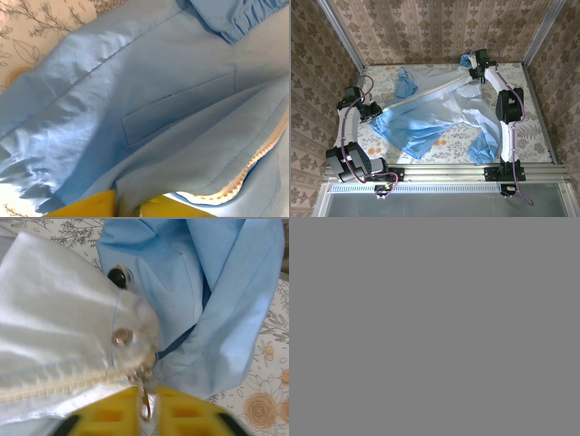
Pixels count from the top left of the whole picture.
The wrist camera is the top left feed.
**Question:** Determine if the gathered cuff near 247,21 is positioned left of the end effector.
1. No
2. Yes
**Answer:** 1

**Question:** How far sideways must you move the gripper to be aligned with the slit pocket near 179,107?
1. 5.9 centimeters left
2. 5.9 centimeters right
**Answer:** 2

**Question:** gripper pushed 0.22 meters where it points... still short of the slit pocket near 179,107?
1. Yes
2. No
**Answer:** 2

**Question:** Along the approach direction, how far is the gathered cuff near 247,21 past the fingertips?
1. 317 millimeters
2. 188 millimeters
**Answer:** 2

